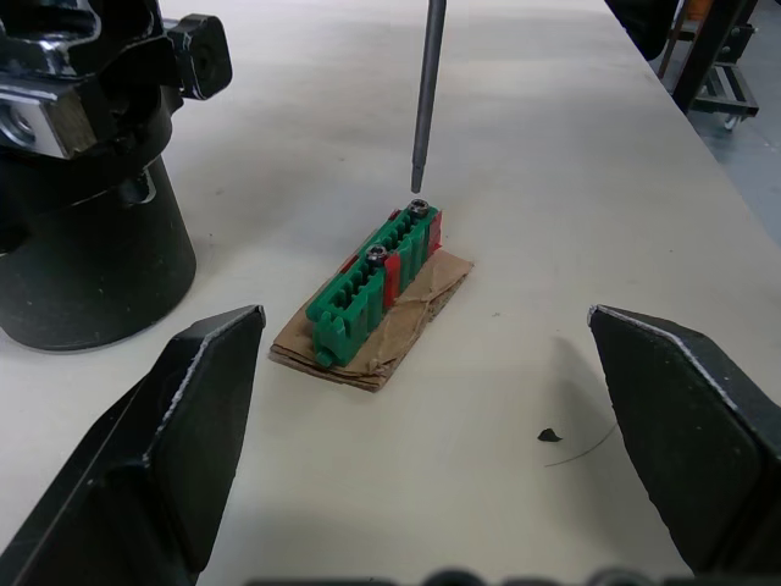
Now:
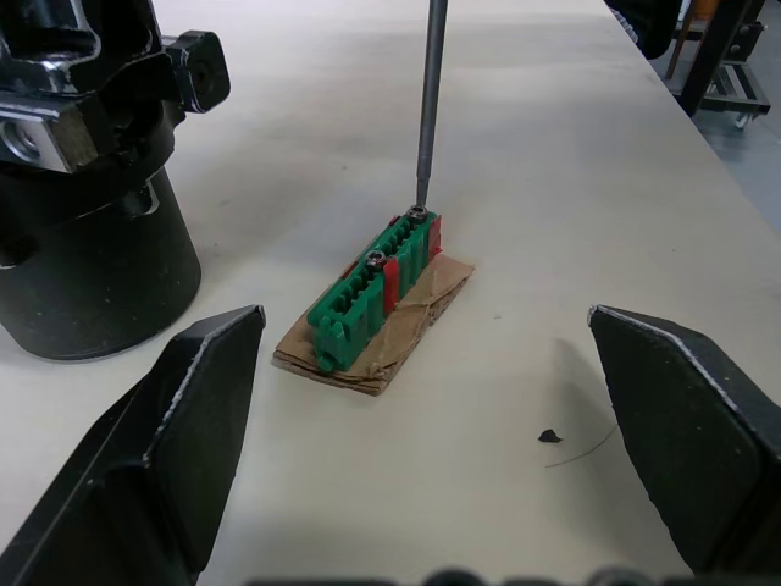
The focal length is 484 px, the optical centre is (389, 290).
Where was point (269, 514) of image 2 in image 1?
[266, 510]
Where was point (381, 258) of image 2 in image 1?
[382, 253]
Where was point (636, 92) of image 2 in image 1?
[634, 90]
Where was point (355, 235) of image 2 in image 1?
[353, 227]
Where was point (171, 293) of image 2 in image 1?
[166, 284]
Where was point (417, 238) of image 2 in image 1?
[418, 233]
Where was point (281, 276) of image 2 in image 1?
[278, 268]
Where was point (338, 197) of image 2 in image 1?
[336, 189]
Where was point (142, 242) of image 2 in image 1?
[137, 231]
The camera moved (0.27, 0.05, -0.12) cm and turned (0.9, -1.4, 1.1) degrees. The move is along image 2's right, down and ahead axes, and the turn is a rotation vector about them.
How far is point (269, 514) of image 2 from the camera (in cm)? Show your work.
In image 1: (266, 510)
Lens distortion: small
With the camera's turn undone = (266, 510) rotated by (-0.9, 1.4, -1.1) degrees = (282, 520)
Parallax in x = 282 − 269 = 13 px
Pixels from centre = 282 − 389 = -107 px
Depth = (focal length × move right − pixels from centre × move ahead) / parallax = (484 × 0.27 − (-107) × (-0.12)) / 13 = (130.68 − 12.84) / 13 = 117.84 / 13 = 9.1 cm
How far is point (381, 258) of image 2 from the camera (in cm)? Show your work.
In image 1: (382, 253)
Lens distortion: small
With the camera's turn undone = (382, 253) rotated by (-0.9, 1.4, -1.1) degrees = (393, 261)
Parallax in x = 393 − 381 = 12 px
Pixels from centre = 393 − 389 = 4 px
Depth = (focal length × move right − pixels from centre × move ahead) / parallax = (484 × 0.27 − 4 × (-0.12)) / 12 = (130.68 − (-0.48)) / 12 = 131.16 / 12 = 10.9 cm
